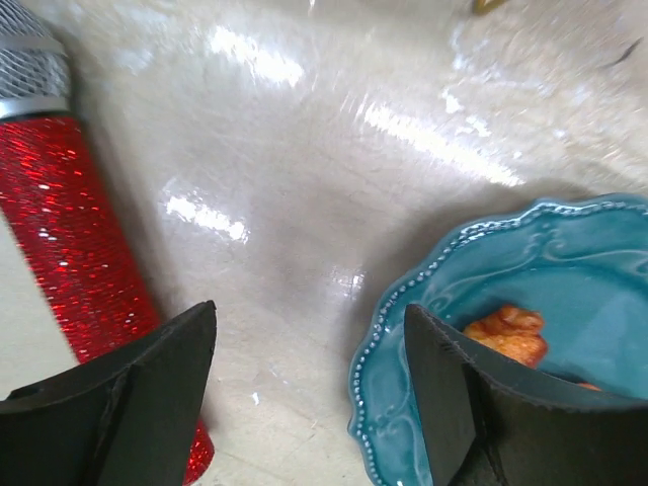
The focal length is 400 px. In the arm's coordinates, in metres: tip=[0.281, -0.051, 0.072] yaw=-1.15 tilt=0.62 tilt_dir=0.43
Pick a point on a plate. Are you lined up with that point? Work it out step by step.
Plate: at (565, 260)
Going straight down, the gripper lands at: (313, 269)
Error right in the image ~ 0.120 m
Error up in the image ~ 0.010 m
Image right, in the arm's axes = (cos(yaw), sin(yaw)) = (cos(-1.15), sin(-1.15)) = (0.408, -0.913)
Image up, in the arm's axes = (-sin(yaw), cos(yaw)) = (0.913, 0.408)
Move = error right * image right + error up * image up = 0.120 * (0.408, -0.913) + 0.010 * (0.913, 0.408) = (0.058, -0.105) m
New position = tip + move = (0.281, -0.051) + (0.058, -0.105) = (0.339, -0.156) m
Length of the move = sqrt(0.058**2 + (-0.105)**2) = 0.120 m
Lined up (within 0.02 m)? 0.120 >= 0.02, so no
